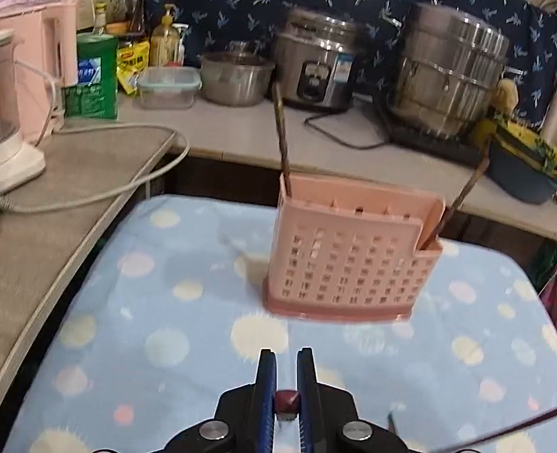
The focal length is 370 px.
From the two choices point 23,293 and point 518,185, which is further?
point 518,185

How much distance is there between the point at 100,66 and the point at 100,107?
88 mm

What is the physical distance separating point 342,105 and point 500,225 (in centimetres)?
52.3

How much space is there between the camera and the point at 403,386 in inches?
13.55

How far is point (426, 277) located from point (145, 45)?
0.89 metres

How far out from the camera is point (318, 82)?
2.812 feet

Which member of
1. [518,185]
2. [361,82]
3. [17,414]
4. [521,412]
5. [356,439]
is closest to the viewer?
[356,439]

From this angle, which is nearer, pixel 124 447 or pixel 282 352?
pixel 124 447

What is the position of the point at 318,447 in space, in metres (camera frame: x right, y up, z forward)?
(0.009, -0.048, 0.068)

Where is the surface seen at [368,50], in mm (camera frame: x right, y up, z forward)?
(284, 578, 1066)

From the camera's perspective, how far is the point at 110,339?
1.106 feet

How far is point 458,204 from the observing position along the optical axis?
38.9cm

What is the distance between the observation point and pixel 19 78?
16.99 inches

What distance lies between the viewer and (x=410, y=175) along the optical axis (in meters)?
0.72

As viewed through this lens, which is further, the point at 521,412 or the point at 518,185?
the point at 518,185

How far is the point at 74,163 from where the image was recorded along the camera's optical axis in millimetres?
495

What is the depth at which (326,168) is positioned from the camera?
2.175ft

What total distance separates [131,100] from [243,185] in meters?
0.40

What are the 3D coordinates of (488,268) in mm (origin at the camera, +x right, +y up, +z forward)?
(359, -64, 550)

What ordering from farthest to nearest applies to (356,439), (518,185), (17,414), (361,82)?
(361,82) > (518,185) > (17,414) > (356,439)

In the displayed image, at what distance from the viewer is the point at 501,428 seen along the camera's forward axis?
0.30 metres

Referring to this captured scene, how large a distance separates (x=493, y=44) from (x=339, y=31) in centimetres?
37.2

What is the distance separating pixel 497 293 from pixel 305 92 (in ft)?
2.11
